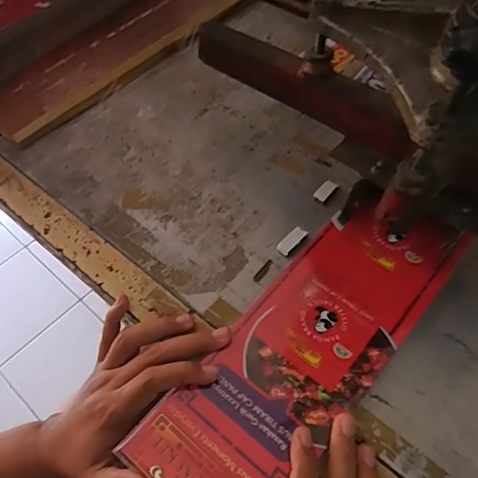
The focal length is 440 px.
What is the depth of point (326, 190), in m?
0.40
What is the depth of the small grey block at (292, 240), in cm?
38.2
